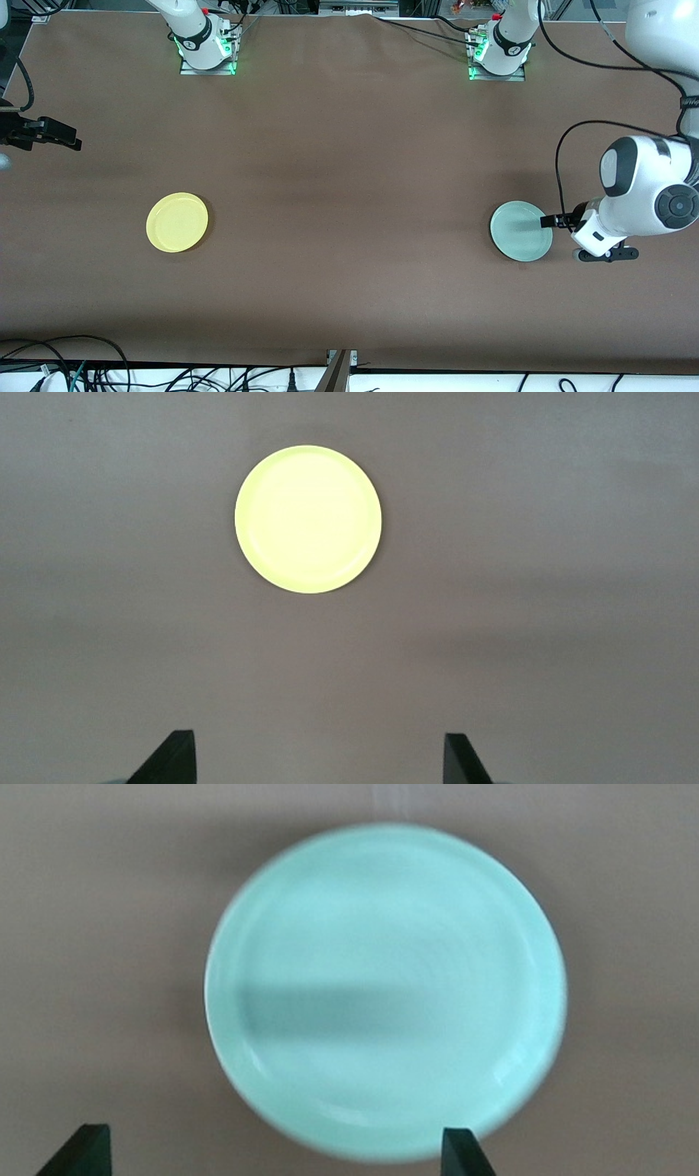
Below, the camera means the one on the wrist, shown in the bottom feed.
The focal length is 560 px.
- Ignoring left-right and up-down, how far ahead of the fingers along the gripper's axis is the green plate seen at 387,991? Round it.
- 15 cm
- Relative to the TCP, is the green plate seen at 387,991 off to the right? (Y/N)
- Y
